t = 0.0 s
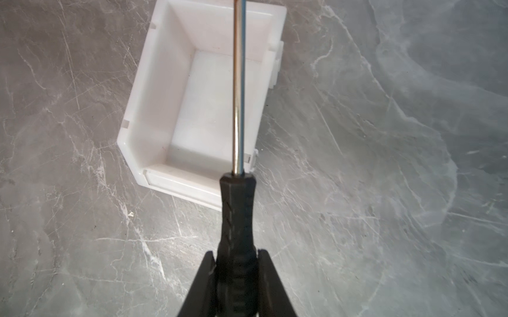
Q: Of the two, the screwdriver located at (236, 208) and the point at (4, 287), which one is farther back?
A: The point at (4, 287).
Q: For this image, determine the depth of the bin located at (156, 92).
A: About 199 mm.
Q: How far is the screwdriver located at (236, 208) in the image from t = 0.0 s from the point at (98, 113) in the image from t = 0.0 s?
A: About 287 mm.
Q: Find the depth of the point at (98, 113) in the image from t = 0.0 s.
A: About 259 mm.
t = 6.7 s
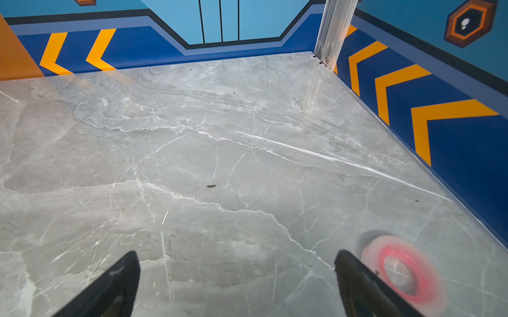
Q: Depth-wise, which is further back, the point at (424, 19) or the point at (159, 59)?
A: The point at (159, 59).
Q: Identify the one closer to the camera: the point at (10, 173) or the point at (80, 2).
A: The point at (10, 173).
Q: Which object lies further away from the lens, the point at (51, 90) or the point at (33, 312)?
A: The point at (51, 90).
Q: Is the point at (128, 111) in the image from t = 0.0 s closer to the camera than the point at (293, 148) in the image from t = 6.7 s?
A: Yes.
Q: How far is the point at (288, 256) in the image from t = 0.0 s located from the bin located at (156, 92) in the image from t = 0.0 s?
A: About 222 mm.
